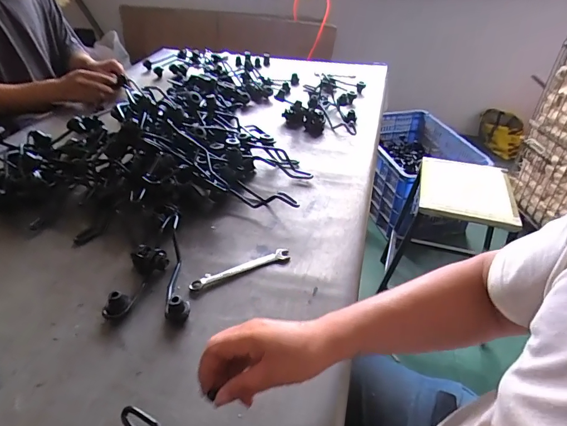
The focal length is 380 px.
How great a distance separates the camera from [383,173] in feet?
5.517

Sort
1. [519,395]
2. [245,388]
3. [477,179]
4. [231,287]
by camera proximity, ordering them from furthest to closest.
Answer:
[477,179] > [231,287] > [245,388] > [519,395]

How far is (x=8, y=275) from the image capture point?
0.586 m

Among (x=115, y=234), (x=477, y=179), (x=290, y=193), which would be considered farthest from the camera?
(x=477, y=179)

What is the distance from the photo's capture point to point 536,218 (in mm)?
1600

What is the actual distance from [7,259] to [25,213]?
0.409 feet

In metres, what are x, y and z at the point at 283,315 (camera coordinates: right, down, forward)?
(0.000, 0.146, 0.540)

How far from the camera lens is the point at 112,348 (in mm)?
495

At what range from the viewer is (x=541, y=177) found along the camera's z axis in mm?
1571

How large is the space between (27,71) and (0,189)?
0.632 meters

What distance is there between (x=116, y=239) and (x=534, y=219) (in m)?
1.661

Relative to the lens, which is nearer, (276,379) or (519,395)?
(519,395)

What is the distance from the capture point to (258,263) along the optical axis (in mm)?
606

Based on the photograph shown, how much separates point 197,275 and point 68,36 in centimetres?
107.9

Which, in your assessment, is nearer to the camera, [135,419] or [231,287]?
[135,419]

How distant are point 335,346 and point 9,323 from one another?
0.452m

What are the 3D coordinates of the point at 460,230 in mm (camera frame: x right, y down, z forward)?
(817, 81, 1738)

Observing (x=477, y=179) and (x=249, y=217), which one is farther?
(x=477, y=179)

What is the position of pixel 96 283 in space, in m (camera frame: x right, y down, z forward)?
(-0.284, 0.107, 0.573)

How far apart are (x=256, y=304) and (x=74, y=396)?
0.809 ft

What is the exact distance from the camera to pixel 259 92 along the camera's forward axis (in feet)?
3.705

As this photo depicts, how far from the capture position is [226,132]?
84.9 cm

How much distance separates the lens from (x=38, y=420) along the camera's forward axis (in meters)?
0.426
